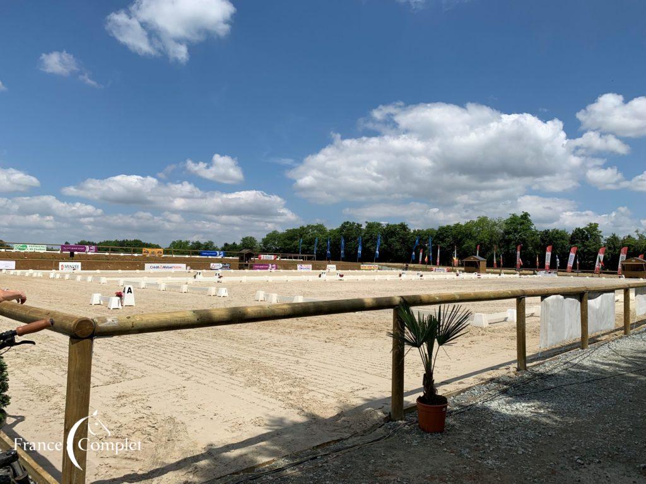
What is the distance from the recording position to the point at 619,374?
5969 mm

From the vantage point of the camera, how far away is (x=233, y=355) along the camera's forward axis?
7.60m

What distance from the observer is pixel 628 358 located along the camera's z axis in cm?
691

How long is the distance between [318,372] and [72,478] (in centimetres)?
441

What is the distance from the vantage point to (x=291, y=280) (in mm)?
33031

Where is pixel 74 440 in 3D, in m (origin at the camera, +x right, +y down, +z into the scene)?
(-1.35, 1.08, 2.31)

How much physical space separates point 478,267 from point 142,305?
2423 inches

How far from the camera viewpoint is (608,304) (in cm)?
862

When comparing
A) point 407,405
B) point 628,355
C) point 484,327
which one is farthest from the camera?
point 484,327

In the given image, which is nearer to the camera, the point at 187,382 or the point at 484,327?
the point at 187,382

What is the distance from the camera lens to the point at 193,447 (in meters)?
3.72

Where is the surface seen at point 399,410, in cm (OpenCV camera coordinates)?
(73, 163, 410)

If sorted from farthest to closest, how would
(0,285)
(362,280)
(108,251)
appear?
(108,251), (362,280), (0,285)

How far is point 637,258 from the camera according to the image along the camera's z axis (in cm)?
5778

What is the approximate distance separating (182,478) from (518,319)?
15.1ft

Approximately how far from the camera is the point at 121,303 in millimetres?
15531

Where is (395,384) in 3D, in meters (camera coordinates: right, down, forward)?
(0.70, 1.37, 4.07)

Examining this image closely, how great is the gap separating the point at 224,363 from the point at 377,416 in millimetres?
3401

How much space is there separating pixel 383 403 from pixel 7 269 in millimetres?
42770

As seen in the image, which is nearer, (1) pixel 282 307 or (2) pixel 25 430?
(1) pixel 282 307

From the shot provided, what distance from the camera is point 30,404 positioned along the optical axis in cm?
480

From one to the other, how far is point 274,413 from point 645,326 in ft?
34.3

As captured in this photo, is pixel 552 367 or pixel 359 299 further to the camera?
pixel 552 367
